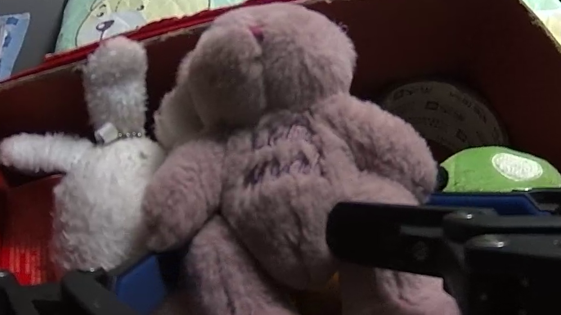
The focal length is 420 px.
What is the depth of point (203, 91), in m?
0.146
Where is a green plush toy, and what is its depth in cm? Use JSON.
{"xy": [487, 167], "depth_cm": 16.1}
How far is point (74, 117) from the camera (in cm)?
17.6
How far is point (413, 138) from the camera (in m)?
0.145
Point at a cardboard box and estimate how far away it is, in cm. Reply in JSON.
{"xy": [474, 35], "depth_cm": 22.9}
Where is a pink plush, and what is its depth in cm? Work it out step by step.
Pixel: (265, 129)
Edges: (143, 208), (435, 165)
Size in pixels = √((435 - 143)² + (208 - 165)²) = 295 px
Real size ≈ 9.9 cm
Distance from the camera = focal length · real size / size in pixels = 420 · 9.9 / 295 = 14.1 cm
